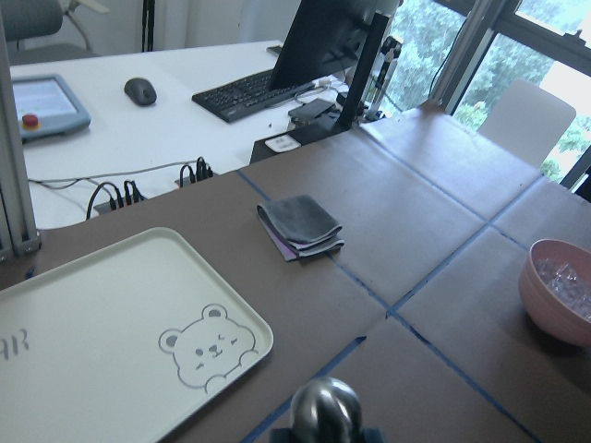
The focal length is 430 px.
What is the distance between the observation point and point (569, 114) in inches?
81.44

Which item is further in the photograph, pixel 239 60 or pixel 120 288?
pixel 239 60

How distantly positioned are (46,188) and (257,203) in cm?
41.1

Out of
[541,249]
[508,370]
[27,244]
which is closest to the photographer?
[27,244]

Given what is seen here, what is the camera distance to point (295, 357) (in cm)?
57.3

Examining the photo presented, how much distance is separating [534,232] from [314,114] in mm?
669

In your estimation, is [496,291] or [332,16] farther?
[332,16]

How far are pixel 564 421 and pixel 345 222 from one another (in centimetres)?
45.7

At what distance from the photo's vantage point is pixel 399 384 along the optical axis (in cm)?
58.4

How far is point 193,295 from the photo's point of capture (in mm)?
607

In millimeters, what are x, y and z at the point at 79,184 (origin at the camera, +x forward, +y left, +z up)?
(858, 432, 80)

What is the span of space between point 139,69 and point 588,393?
52.01 inches

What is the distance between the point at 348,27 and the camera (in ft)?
3.678

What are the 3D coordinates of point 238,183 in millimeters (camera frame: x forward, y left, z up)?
(826, 110, 79)

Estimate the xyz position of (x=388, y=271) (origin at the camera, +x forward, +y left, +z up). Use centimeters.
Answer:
(74.7, -16.1, -8.3)

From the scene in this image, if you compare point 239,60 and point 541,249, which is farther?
point 239,60

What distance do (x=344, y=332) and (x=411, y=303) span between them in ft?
0.476

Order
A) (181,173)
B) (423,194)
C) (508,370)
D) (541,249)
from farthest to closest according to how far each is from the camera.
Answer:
(423,194)
(181,173)
(541,249)
(508,370)

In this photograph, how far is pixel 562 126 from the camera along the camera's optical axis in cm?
209.0

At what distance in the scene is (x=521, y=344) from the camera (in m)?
0.698

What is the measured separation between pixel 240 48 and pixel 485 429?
145.1 cm

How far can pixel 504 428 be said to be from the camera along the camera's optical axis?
57.4cm

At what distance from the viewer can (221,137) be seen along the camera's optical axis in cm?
112.2
